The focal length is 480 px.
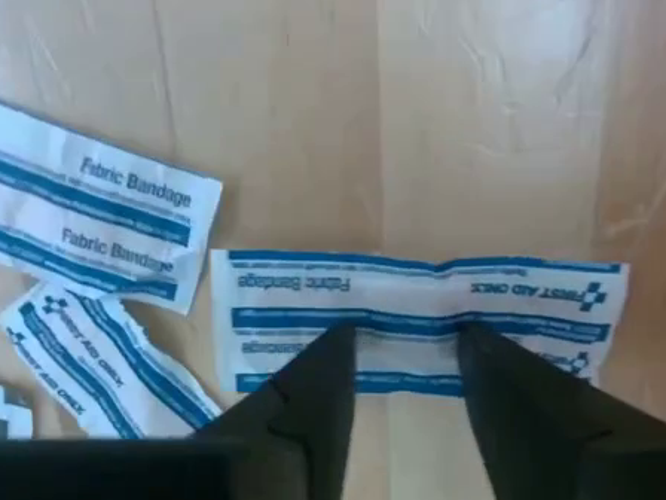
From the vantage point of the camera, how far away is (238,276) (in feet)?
0.31

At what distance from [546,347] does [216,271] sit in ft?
0.21

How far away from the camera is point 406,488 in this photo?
105mm

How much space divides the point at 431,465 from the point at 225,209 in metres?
0.07

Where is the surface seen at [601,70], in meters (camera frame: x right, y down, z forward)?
(0.042, -0.028, 0.073)

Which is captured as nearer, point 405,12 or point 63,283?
point 405,12

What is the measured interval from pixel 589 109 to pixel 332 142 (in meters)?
0.04

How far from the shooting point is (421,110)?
0.264ft

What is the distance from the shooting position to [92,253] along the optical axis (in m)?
0.10

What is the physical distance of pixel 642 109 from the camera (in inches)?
2.95

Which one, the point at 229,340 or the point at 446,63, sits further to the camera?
the point at 229,340

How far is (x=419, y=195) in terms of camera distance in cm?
8.5

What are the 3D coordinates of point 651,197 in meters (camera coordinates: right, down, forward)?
(0.054, -0.009, 0.079)

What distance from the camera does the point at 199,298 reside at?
0.321 ft

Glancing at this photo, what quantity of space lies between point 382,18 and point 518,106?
1.03 inches

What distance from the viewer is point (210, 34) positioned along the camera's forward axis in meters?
0.08

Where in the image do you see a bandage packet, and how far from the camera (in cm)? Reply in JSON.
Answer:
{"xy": [418, 322], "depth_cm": 9.2}

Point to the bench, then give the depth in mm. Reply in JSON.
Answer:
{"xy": [483, 121], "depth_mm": 79}
